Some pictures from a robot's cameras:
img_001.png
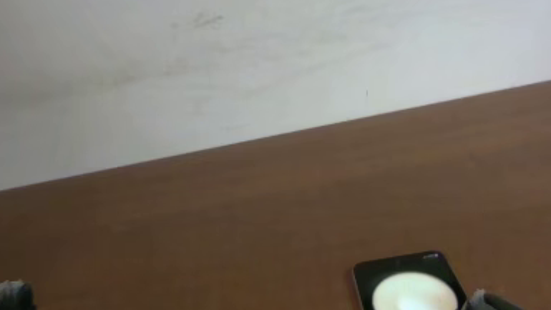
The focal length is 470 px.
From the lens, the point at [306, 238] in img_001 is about 43 cm away.
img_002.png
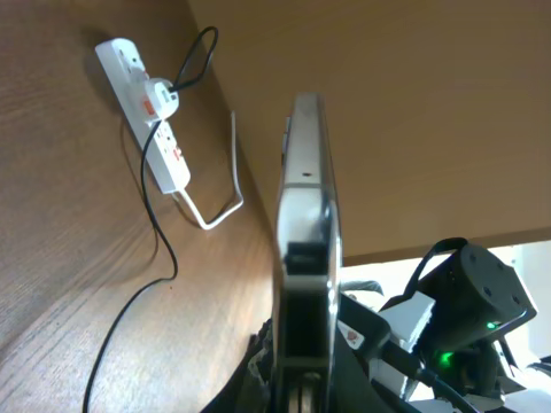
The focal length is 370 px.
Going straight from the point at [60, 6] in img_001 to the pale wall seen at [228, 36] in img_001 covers 21 cm.
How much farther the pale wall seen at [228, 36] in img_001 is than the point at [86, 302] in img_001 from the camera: 18 cm.
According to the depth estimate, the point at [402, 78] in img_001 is 62 cm from the camera.
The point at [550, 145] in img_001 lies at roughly 49 cm from the camera.
